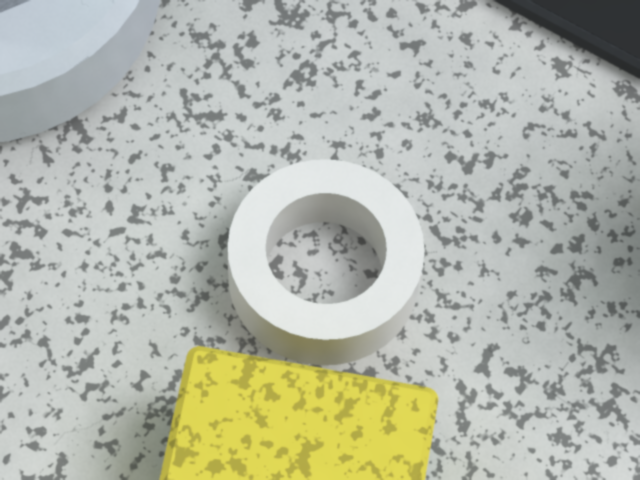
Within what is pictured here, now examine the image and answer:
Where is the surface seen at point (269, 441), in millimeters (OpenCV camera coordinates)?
(-12, 49, 579)

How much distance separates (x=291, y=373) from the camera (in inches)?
23.07

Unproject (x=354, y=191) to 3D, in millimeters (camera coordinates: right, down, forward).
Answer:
(9, -13, 630)

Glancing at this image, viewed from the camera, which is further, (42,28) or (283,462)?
(42,28)

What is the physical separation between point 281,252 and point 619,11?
11.9 cm

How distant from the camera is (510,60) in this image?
66.9 centimetres

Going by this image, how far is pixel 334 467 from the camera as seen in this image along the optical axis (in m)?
0.58

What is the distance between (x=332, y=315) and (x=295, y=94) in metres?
0.08

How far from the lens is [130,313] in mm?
634

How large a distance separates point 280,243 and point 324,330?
0.130 feet

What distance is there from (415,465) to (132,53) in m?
0.15

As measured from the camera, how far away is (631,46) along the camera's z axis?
2.174 ft

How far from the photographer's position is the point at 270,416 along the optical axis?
581 mm

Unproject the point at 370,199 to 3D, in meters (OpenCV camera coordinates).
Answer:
(0.013, -0.011, 0.629)

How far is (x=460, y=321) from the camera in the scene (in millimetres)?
636

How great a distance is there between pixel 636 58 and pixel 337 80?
3.30 inches

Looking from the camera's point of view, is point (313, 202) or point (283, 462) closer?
point (283, 462)

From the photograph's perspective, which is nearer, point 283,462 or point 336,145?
point 283,462

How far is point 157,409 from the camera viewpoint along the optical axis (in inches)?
24.55

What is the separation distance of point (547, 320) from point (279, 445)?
97 mm

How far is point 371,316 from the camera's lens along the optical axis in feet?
2.02
